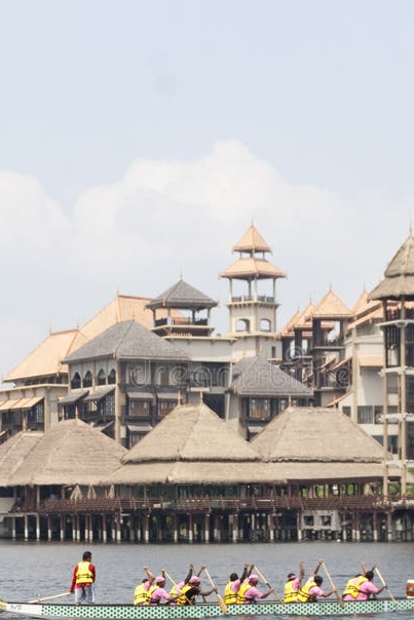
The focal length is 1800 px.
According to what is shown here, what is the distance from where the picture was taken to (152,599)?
186 ft

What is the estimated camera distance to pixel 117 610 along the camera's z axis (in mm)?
56089

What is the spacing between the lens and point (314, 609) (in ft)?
189

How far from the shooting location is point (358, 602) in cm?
5807

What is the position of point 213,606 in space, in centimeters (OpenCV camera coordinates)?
(19, 951, 5749)

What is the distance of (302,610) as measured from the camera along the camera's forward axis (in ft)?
188

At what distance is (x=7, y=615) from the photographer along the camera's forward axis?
62.8m

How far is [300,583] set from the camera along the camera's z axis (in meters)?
57.6

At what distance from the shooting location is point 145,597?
185 ft

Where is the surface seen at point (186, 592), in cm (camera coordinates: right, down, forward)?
(-66, 908, 5752)

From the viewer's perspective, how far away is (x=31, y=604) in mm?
55468

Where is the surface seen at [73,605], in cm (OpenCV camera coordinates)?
(-413, 913, 5547)
